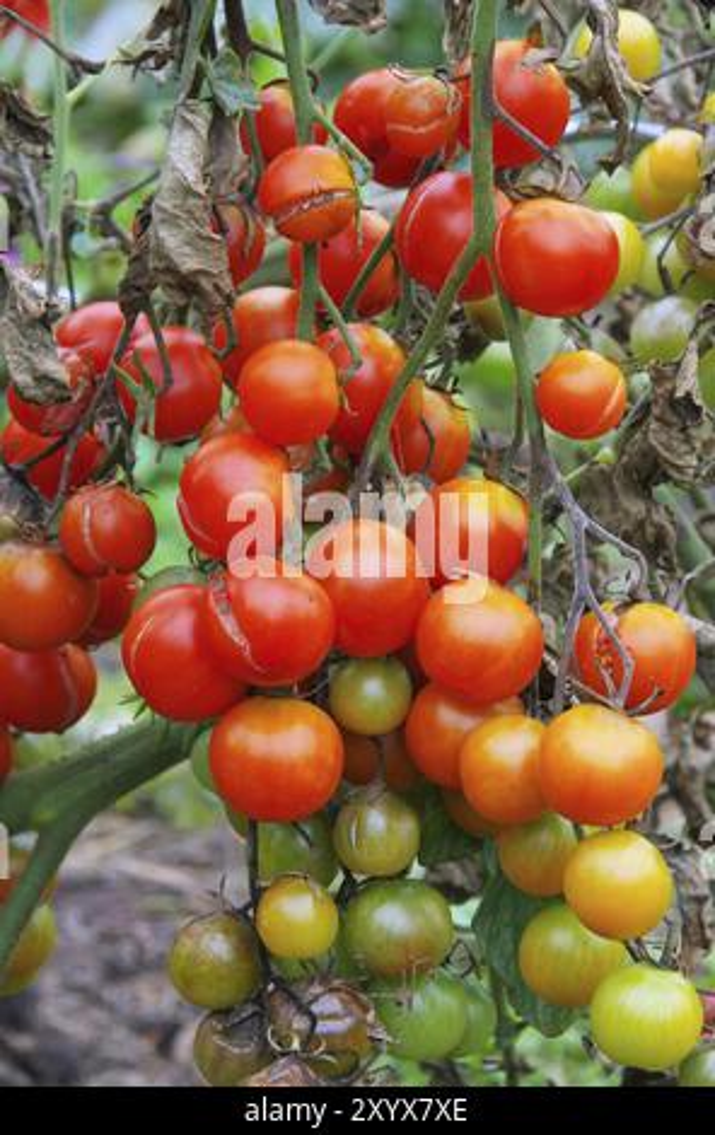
Looking at this photo, what's the depth of the green unripe tomato at (216, 962)? Roughly is fine. Tell me briefly. Answer: Looks like 77 centimeters.
What's the straight distance from the ripening tomato at (370, 585) over to the green unripe tomato at (216, 962)? Roughly is fine. Tell me briefly. Answer: About 13 centimeters apart.
Width of the green unripe tomato at (216, 962) greater than 5.8 centimeters? Answer: no
Tell me the actual length of the ripening tomato at (370, 585). Roughly is fine. Tell me briefly. Answer: Roughly 4 centimeters at its longest.
